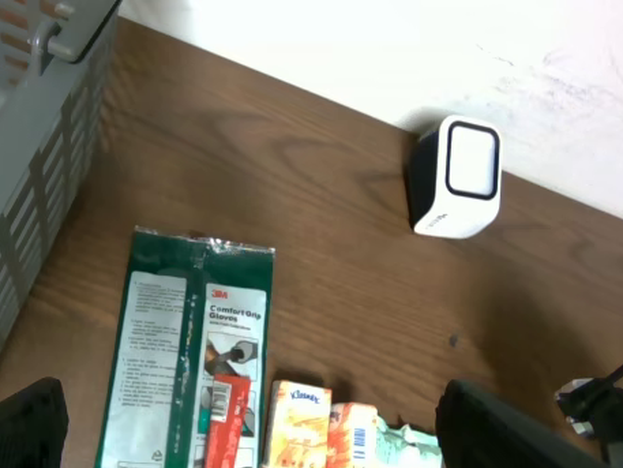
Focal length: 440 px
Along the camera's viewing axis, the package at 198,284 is 423 millimeters out.
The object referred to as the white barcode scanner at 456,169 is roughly 141 millimeters long.
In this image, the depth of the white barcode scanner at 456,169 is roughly 490 millimeters.
